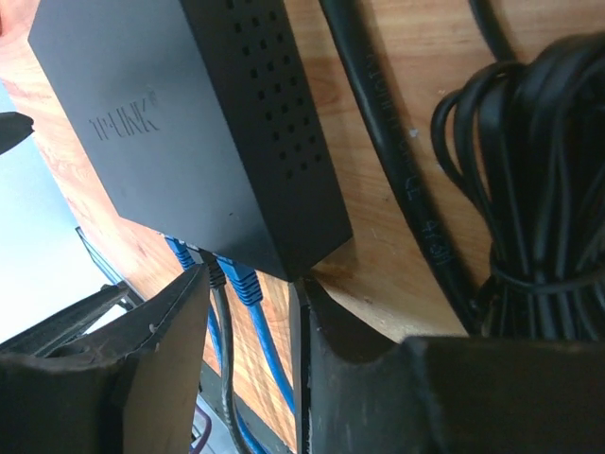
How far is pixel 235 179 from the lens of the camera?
0.096m

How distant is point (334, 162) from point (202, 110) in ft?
0.120

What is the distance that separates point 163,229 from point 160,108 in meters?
0.066

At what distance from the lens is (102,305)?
0.150 m

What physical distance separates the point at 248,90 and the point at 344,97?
22 mm

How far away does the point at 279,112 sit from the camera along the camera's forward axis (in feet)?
0.310

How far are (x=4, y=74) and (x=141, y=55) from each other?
1.641ft

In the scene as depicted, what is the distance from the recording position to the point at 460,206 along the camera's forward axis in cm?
8.7

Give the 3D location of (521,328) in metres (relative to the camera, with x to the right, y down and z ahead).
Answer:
(0.037, 0.017, 0.072)

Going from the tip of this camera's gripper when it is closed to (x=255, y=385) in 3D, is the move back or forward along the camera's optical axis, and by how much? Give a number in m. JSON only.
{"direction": "forward", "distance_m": 0.134}

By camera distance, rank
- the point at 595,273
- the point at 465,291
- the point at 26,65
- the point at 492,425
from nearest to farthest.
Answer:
the point at 492,425, the point at 595,273, the point at 465,291, the point at 26,65

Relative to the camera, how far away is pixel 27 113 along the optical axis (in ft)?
1.531

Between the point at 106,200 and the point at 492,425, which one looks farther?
the point at 106,200

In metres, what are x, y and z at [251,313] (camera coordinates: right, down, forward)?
(-0.022, 0.036, 0.169)

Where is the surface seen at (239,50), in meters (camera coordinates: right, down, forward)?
(-0.014, -0.038, 0.086)

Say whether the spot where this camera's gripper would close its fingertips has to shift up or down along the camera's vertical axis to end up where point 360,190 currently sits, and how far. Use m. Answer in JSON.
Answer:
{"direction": "up", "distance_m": 0.026}

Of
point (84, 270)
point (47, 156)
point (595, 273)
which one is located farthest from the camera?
point (84, 270)

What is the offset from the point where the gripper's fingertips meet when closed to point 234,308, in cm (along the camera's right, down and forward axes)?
(-1.8, 3.0, 8.4)

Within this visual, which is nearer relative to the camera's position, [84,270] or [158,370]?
[158,370]

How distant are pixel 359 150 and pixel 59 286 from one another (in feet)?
2.479

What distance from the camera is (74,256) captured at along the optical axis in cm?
69.3

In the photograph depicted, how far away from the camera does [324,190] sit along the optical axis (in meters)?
0.107

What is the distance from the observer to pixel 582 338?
69 millimetres

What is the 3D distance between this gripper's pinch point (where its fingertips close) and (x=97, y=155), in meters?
0.100

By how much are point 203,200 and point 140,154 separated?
4.0cm

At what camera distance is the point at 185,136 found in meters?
0.105

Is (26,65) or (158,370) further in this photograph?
(26,65)
